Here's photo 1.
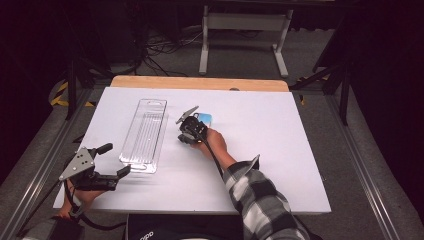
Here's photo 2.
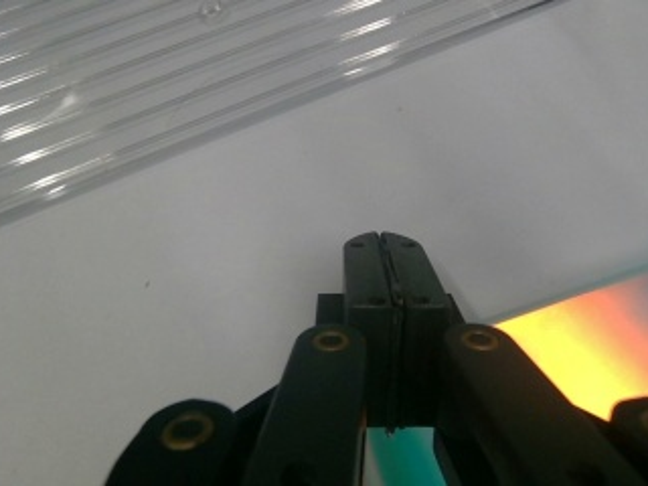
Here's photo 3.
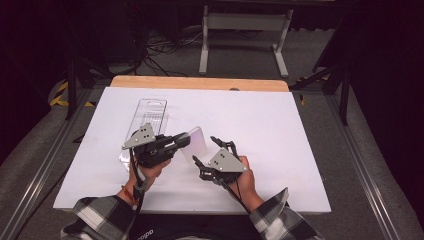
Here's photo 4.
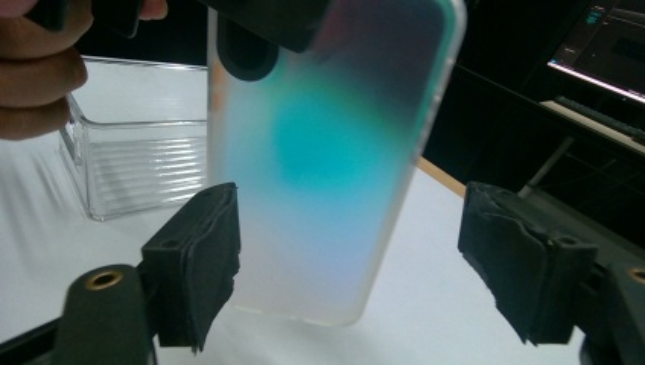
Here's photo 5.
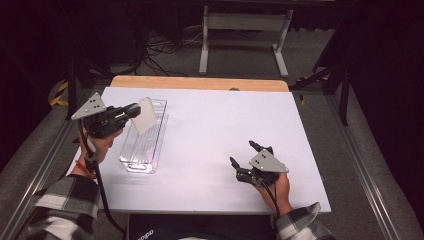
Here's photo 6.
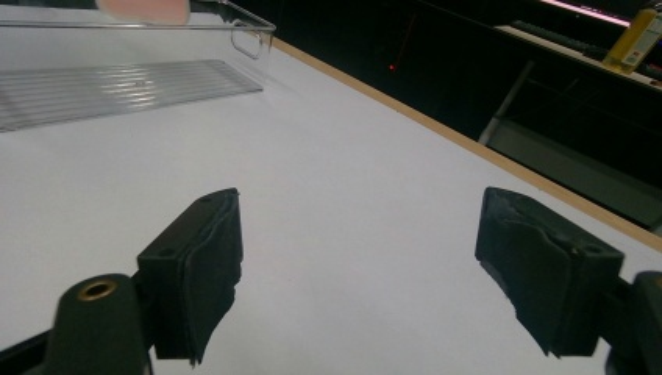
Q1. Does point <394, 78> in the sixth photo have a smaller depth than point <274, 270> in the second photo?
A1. No

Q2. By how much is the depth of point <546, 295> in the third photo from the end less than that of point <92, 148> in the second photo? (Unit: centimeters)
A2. 6.4

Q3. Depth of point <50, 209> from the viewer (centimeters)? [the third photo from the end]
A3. 20.9

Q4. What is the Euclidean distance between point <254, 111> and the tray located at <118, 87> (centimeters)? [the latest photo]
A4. 12.8

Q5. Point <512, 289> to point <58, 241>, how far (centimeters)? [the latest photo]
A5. 21.3

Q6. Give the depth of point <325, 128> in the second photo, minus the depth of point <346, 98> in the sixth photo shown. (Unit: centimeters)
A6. -32.1

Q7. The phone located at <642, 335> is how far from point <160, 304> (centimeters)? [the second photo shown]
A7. 11.9

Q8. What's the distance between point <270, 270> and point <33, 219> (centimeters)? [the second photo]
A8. 6.8

